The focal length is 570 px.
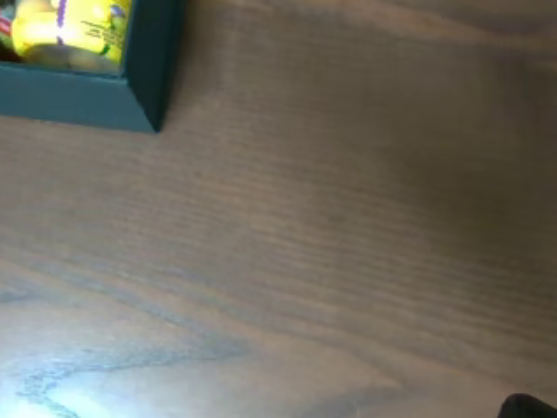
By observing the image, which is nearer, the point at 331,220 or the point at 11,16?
the point at 11,16

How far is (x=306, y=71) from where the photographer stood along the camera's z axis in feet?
1.015

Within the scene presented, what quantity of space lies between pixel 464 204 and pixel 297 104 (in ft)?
0.326

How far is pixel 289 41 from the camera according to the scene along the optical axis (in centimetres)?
31.2

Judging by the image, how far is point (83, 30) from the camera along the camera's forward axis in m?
0.224

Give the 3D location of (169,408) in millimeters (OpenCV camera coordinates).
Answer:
(-55, 100, 277)

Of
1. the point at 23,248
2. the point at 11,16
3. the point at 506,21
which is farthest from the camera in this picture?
the point at 506,21

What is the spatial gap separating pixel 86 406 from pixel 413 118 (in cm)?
22.4

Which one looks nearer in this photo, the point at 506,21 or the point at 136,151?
the point at 136,151

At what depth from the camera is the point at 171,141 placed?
299mm

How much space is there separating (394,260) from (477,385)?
0.072 metres

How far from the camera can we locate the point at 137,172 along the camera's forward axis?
0.970 ft

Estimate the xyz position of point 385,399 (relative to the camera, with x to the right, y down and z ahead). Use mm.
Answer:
(52, 94, 284)

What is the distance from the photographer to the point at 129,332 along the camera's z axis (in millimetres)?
282

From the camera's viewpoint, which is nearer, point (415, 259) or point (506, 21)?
point (415, 259)

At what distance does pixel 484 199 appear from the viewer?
0.303 m

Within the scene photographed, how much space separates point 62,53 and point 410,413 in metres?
0.231

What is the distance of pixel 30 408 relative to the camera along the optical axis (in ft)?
0.896

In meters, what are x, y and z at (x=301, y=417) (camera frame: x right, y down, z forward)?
(0.011, 0.103, 0.280)

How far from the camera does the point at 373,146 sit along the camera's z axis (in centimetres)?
30.5

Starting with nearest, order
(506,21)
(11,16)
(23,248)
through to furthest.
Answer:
1. (11,16)
2. (23,248)
3. (506,21)

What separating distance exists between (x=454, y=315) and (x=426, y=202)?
2.28 inches

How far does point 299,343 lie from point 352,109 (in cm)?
12.4
